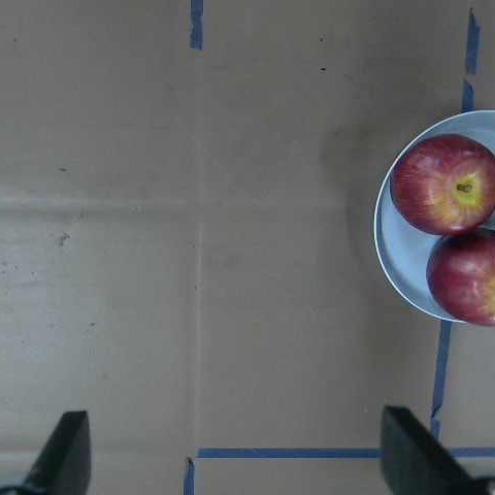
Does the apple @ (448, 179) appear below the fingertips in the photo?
no
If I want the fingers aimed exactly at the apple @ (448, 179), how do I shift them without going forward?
right 172 mm / up 90 mm
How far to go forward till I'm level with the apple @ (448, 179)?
approx. 200 mm
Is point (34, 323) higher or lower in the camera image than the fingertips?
higher
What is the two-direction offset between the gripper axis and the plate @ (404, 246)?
right 170 mm / up 34 mm
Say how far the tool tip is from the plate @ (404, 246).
approx. 316 mm
